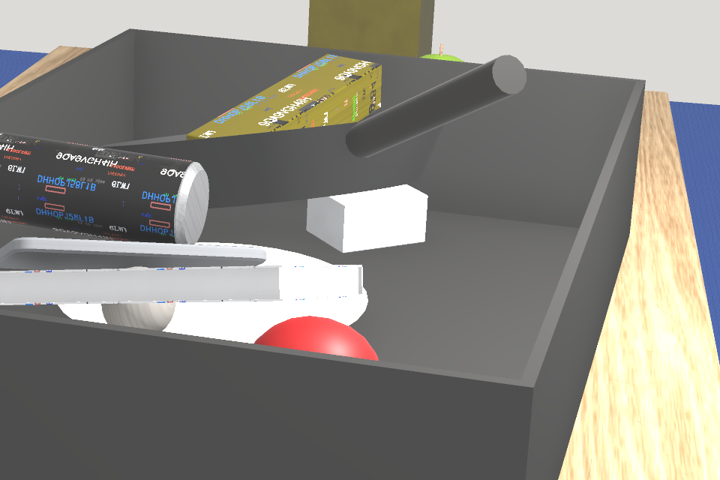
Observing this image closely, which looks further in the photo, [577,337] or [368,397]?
[577,337]

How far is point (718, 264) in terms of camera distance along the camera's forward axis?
417.1cm

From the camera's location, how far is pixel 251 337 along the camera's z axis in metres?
1.073

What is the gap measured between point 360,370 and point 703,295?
0.517 m

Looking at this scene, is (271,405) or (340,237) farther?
(340,237)

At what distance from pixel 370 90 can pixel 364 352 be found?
0.424 meters

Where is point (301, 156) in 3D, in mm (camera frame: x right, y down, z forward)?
(-36, -52, 1088)

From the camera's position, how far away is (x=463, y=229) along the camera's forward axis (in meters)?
1.311

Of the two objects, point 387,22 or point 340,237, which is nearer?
point 340,237

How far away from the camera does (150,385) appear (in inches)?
30.46

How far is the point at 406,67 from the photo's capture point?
1321 mm

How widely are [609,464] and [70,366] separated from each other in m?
0.316

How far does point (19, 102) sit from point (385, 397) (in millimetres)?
501

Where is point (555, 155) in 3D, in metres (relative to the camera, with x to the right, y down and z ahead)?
(0.146, -0.063, 1.315)

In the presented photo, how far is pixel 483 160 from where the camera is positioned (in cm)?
132.9

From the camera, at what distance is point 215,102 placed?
1.364 meters

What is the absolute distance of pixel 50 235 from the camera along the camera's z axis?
48.93 inches
